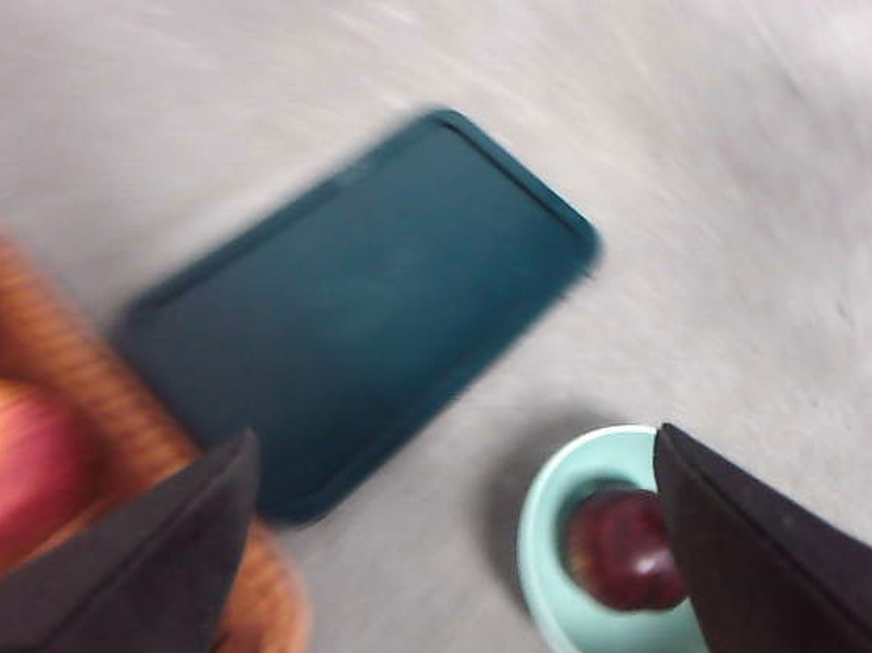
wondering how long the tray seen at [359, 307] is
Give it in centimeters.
About 26.7 centimeters, I think.
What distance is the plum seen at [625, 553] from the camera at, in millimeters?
Its depth is about 322 millimeters.
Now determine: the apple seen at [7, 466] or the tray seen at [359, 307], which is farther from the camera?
It's the tray.
